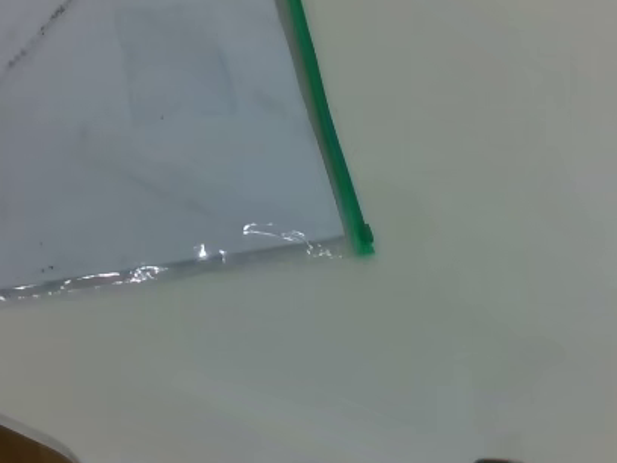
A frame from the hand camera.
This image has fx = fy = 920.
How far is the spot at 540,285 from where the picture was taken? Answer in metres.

roughly 0.538 metres

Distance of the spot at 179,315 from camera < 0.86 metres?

yep

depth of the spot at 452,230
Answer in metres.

roughly 0.552 metres

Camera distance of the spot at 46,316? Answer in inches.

roughly 19.5 inches

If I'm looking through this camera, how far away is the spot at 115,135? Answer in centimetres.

roughly 56.1 centimetres

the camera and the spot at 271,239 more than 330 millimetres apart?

yep

